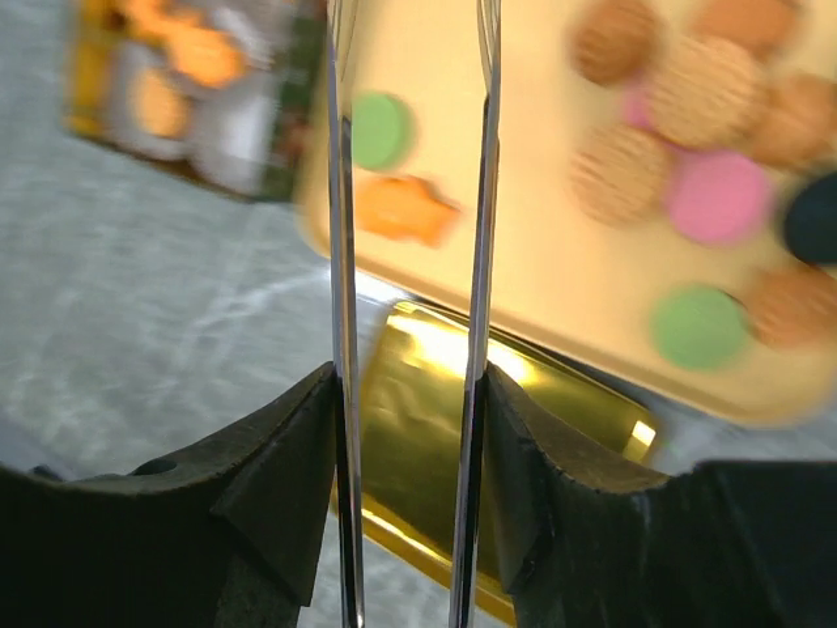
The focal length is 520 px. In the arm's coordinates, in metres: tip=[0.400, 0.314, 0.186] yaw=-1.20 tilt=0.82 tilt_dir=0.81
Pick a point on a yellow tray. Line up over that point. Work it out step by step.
Yellow tray: pixel (580, 284)
Going straight down, the gripper lands at: (538, 304)
Offset right in the image ≈ 0.022 m
Offset up in the image ≈ 0.013 m
Image right, in the arm's axes = (cos(yaw), sin(yaw)) = (cos(-1.20), sin(-1.20)) = (0.362, -0.932)
Image up, in the arm's axes = (-sin(yaw), cos(yaw)) = (0.932, 0.362)
Move = offset right × image right + offset up × image up = 0.022 × (0.362, -0.932) + 0.013 × (0.932, 0.362) = (0.020, -0.016) m
New position = tip + move = (0.400, 0.314) + (0.020, -0.016) = (0.420, 0.298) m
Distance to move = √(0.020² + (-0.016)²) = 0.026 m
Lined up to begin with (within 0.02 m)? 0.026 ≥ 0.02, so no
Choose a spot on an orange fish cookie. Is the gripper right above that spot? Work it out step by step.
Orange fish cookie: pixel (396, 208)
Going straight down, the gripper lands at: (538, 304)
Offset right in the image ≈ -0.081 m
Offset up in the image ≈ 0.054 m
Image right, in the arm's axes = (cos(yaw), sin(yaw)) = (cos(-1.20), sin(-1.20)) = (0.362, -0.932)
Image up, in the arm's axes = (-sin(yaw), cos(yaw)) = (0.932, 0.362)
Move = offset right × image right + offset up × image up = -0.081 × (0.362, -0.932) + 0.054 × (0.932, 0.362) = (0.021, 0.095) m
New position = tip + move = (0.400, 0.314) + (0.021, 0.095) = (0.421, 0.409) m
Distance to move = √(0.021² + 0.095²) = 0.097 m
Lined up (within 0.02 m)? 0.097 ≥ 0.02, so no
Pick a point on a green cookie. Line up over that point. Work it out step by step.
Green cookie: pixel (699, 323)
Going straight down, the gripper lands at: (538, 304)
Offset right in the image ≈ 0.082 m
Offset up in the image ≈ -0.004 m
Image right, in the arm's axes = (cos(yaw), sin(yaw)) = (cos(-1.20), sin(-1.20)) = (0.362, -0.932)
Image up, in the arm's axes = (-sin(yaw), cos(yaw)) = (0.932, 0.362)
Move = offset right × image right + offset up × image up = 0.082 × (0.362, -0.932) + (-0.004) × (0.932, 0.362) = (0.026, -0.078) m
New position = tip + move = (0.400, 0.314) + (0.026, -0.078) = (0.426, 0.236) m
Distance to move = √(0.026² + (-0.078)²) = 0.082 m
Lined up to begin with (within 0.02 m)? 0.082 ≥ 0.02, so no
